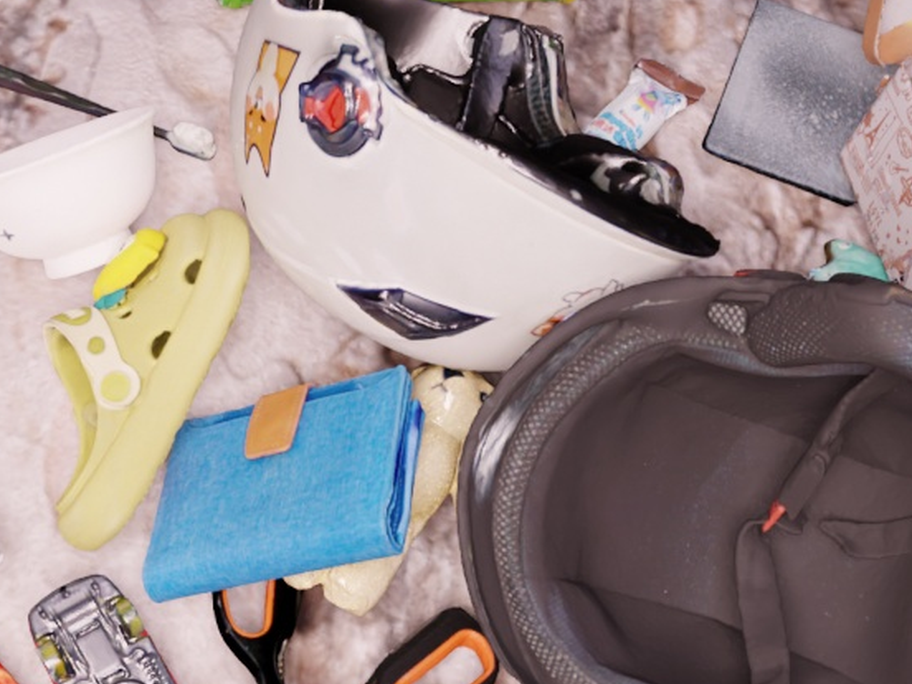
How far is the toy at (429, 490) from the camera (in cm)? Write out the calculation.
Endpoints: (469, 372), (329, 603)
Actual size ≈ 13.4 cm
Apparent size = sqrt((469 - 329)^2 + (603 - 372)^2) = 270 px
Focal length ≈ 1520 px
Depth = focal length * actual size / apparent size = 1520 * 13.4 / 270 = 75.4 cm
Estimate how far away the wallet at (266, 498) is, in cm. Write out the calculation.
Endpoints: (156, 513), (418, 459)
Actual size ≈ 12.7 cm
Apparent size = sqrt((418 - 156)^2 + (513 - 459)^2) = 268 px
Depth = focal length * actual size / apparent size = 1520 * 12.7 / 268 = 72.0 cm
